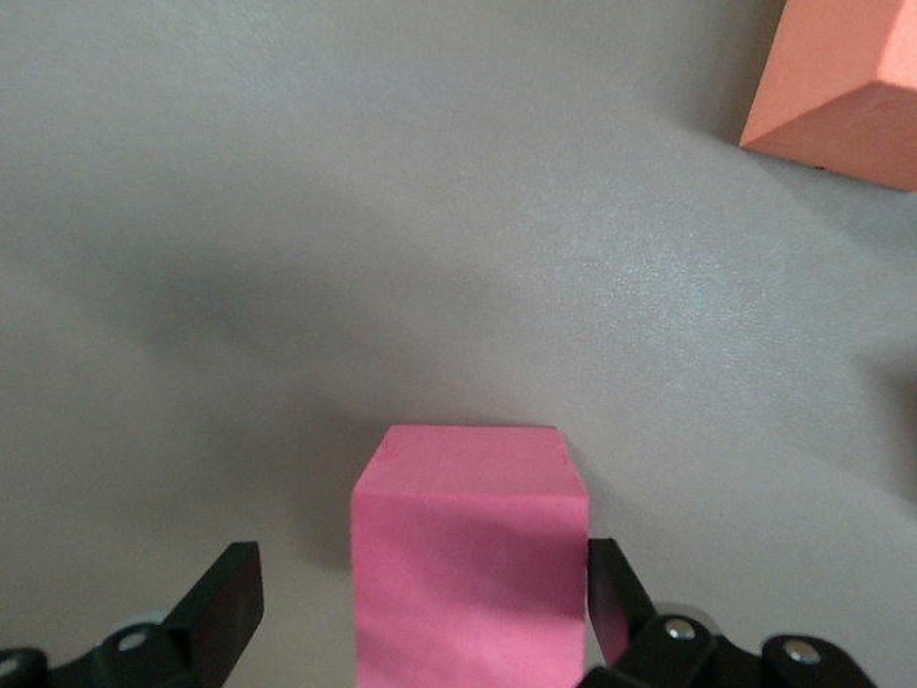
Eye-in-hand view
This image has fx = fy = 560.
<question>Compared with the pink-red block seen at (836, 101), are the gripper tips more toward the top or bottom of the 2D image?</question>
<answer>bottom</answer>
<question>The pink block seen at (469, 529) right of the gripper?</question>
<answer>yep</answer>
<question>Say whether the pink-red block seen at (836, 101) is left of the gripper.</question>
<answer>nope</answer>
